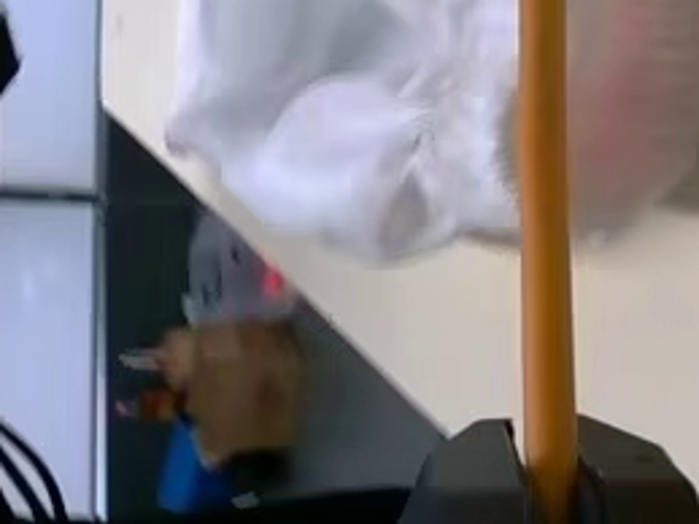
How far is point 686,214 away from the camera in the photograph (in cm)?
17.6

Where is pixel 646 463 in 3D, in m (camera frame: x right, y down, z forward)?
(0.021, 0.015, 0.075)

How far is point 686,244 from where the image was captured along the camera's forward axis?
176 millimetres

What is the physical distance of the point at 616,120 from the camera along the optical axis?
0.150 m

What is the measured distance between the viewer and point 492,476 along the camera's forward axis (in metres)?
0.076

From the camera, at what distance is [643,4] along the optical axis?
0.479ft

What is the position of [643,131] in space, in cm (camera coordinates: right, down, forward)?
(4.2, -1.8, 15.1)

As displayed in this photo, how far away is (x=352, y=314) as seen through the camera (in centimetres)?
30.7

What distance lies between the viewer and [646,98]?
0.149m

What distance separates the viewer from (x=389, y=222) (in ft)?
0.714

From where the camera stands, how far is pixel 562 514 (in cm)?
7.5

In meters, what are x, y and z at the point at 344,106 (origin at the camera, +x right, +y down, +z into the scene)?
(-0.001, -0.034, 0.245)
